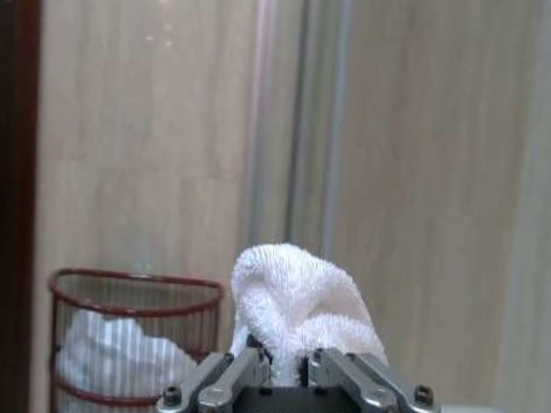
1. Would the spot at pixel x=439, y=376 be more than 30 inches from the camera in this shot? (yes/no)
Yes.
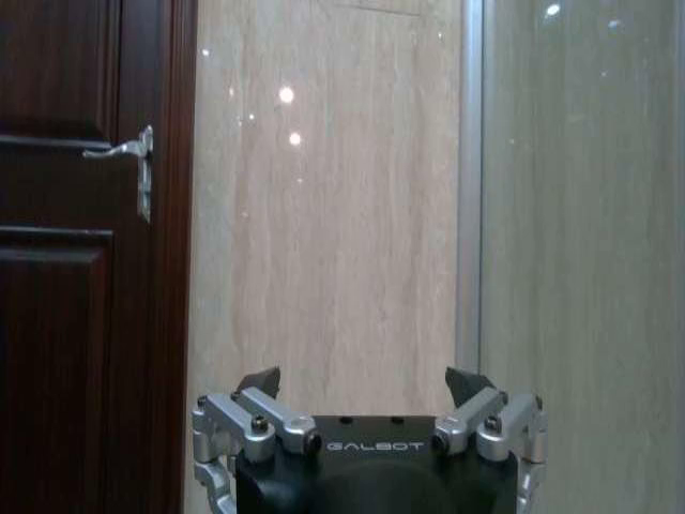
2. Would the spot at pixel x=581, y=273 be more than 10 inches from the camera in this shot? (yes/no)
Yes.
